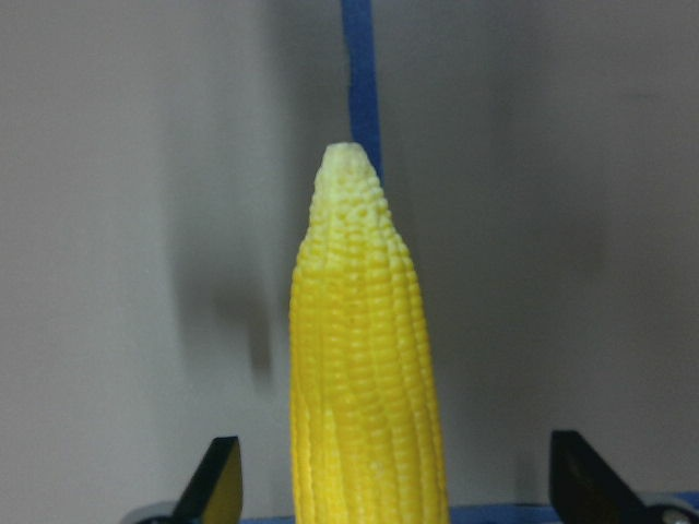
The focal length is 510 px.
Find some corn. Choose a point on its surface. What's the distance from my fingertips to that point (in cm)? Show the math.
Where the fingertips would meet: pixel (391, 445), depth ≈ 16.0 cm
Corn: pixel (367, 457), depth ≈ 13.1 cm
Forward = object depth − fingertip depth = 13.1 − 16.0 = -2.9 cm
Right of the fingertips ≈ -0.9 cm
Down from the fingertips ≈ -0.7 cm
Distance = √(forward² + right² + down²) = √((-2.9)² + (-0.9)² + (-0.7)²) = 3.1 cm
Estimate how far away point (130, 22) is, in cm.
15.6
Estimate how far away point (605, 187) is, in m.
0.164
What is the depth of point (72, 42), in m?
0.157
